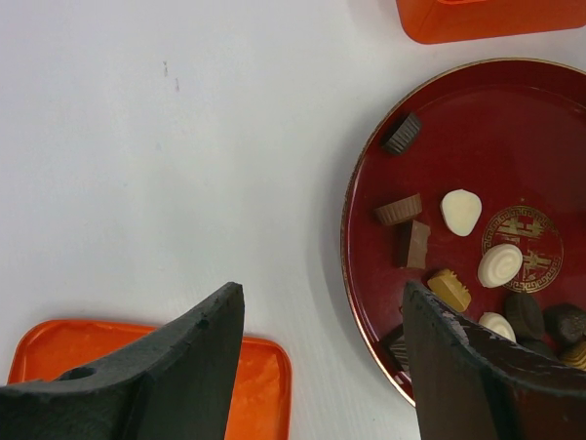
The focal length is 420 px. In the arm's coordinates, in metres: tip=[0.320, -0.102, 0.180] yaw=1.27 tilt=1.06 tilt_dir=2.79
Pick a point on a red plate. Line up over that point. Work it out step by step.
Red plate: pixel (537, 139)
Where the gripper would land: (304, 298)
Offset right in the image ≈ 0.196 m
Offset up in the image ≈ 0.131 m
Image right, in the arm's axes = (cos(yaw), sin(yaw)) = (cos(1.27), sin(1.27)) = (0.296, 0.955)
Image up, in the arm's axes = (-sin(yaw), cos(yaw)) = (-0.955, 0.296)
Move = offset right · image right + offset up · image up = 0.196 · (0.296, 0.955) + 0.131 · (-0.955, 0.296) = (-0.067, 0.226) m
Goal = tip + move = (0.320, -0.102) + (-0.067, 0.226) = (0.253, 0.124) m
Length of the move = √((-0.067)² + 0.226²) = 0.236 m
Lined up before the move (within 0.02 m)? 0.236 ≥ 0.02, so no
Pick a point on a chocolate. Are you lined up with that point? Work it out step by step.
Chocolate: pixel (523, 311)
Where the gripper would land: (304, 298)
Offset right in the image ≈ 0.163 m
Offset up in the image ≈ -0.011 m
Image right, in the arm's axes = (cos(yaw), sin(yaw)) = (cos(1.27), sin(1.27)) = (0.296, 0.955)
Image up, in the arm's axes = (-sin(yaw), cos(yaw)) = (-0.955, 0.296)
Move = offset right · image right + offset up · image up = 0.163 · (0.296, 0.955) + (-0.011) · (-0.955, 0.296) = (0.059, 0.152) m
Goal = tip + move = (0.320, -0.102) + (0.059, 0.152) = (0.379, 0.050) m
Length of the move = √(0.059² + 0.152²) = 0.163 m
Lined up (within 0.02 m)? 0.163 ≥ 0.02, so no
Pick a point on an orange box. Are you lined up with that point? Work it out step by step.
Orange box: pixel (477, 21)
Where the gripper would land: (304, 298)
Offset right in the image ≈ 0.139 m
Offset up in the image ≈ 0.218 m
Image right, in the arm's axes = (cos(yaw), sin(yaw)) = (cos(1.27), sin(1.27)) = (0.296, 0.955)
Image up, in the arm's axes = (-sin(yaw), cos(yaw)) = (-0.955, 0.296)
Move = offset right · image right + offset up · image up = 0.139 · (0.296, 0.955) + 0.218 · (-0.955, 0.296) = (-0.167, 0.197) m
Goal = tip + move = (0.320, -0.102) + (-0.167, 0.197) = (0.153, 0.095) m
Length of the move = √((-0.167)² + 0.197²) = 0.258 m
Lined up (within 0.02 m)? 0.258 ≥ 0.02, so no
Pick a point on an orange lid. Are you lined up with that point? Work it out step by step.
Orange lid: pixel (63, 343)
Where the gripper would land: (304, 298)
Offset right in the image ≈ -0.166 m
Offset up in the image ≈ -0.031 m
Image right, in the arm's axes = (cos(yaw), sin(yaw)) = (cos(1.27), sin(1.27)) = (0.296, 0.955)
Image up, in the arm's axes = (-sin(yaw), cos(yaw)) = (-0.955, 0.296)
Move = offset right · image right + offset up · image up = -0.166 · (0.296, 0.955) + (-0.031) · (-0.955, 0.296) = (-0.020, -0.168) m
Goal = tip + move = (0.320, -0.102) + (-0.020, -0.168) = (0.300, -0.270) m
Length of the move = √((-0.020)² + (-0.168)²) = 0.169 m
Lined up (within 0.02 m)? 0.169 ≥ 0.02, so no
